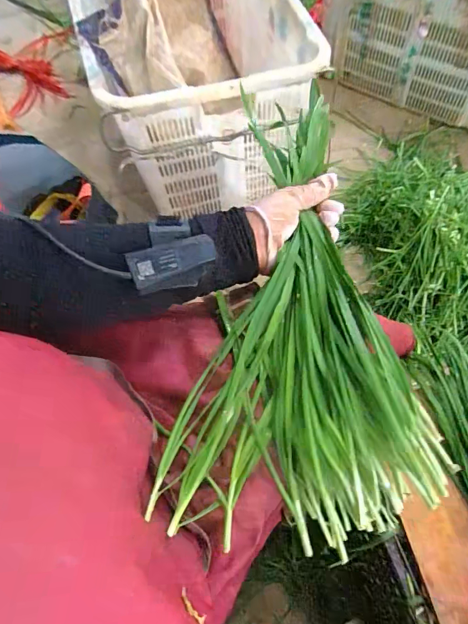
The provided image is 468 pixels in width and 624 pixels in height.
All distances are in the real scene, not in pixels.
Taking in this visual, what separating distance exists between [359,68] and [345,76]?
0.052m

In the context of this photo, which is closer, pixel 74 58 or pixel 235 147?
pixel 235 147

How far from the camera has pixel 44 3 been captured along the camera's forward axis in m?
1.499

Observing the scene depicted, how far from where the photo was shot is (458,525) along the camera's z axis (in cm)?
41.9

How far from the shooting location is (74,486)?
198 mm

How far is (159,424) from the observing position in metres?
0.336

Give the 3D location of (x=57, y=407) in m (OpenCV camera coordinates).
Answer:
(-0.097, 0.056, 0.213)

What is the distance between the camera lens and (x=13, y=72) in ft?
4.397

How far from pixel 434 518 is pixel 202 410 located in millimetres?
358

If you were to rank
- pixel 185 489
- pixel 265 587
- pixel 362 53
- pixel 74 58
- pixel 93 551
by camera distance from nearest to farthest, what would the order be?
pixel 93 551
pixel 185 489
pixel 265 587
pixel 362 53
pixel 74 58

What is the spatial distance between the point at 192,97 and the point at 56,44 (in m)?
0.950

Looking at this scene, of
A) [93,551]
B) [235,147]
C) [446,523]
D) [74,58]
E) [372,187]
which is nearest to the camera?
[93,551]

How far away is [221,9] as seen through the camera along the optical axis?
1151 mm

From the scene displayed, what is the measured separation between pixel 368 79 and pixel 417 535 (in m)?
1.262

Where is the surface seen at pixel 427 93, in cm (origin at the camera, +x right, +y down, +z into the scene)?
(57.5, -62.4, 111.4)

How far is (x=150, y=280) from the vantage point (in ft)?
1.014

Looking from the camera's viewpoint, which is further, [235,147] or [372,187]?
[372,187]

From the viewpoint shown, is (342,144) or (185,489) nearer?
(185,489)

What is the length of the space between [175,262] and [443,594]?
0.497 metres

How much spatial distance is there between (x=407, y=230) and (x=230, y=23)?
78.0cm

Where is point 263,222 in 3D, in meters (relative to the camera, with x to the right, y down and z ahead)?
(0.031, -0.080, 0.359)

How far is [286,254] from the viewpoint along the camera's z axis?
14.69 inches

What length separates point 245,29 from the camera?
110.4 centimetres
